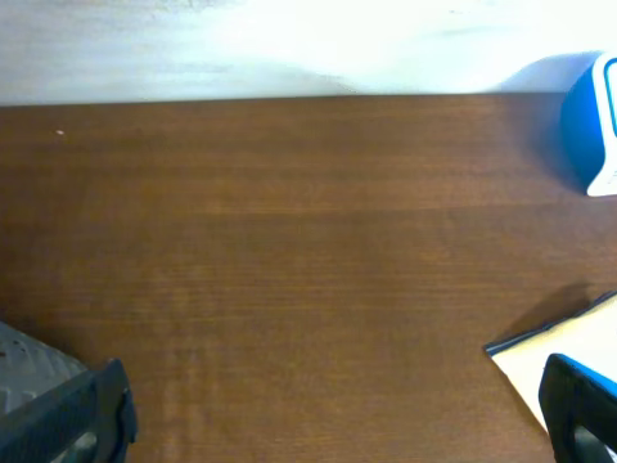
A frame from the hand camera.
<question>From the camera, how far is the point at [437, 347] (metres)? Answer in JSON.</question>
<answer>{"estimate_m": 0.367}</answer>
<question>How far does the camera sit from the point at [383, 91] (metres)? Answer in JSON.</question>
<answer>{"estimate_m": 0.482}</answer>
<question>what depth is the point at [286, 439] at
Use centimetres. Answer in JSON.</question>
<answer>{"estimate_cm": 34.6}</answer>
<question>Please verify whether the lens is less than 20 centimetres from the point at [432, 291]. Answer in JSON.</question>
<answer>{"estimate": false}</answer>
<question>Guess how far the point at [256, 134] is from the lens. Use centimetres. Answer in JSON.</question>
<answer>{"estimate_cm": 47.2}</answer>
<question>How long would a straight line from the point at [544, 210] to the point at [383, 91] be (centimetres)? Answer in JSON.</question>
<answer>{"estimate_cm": 22.1}</answer>
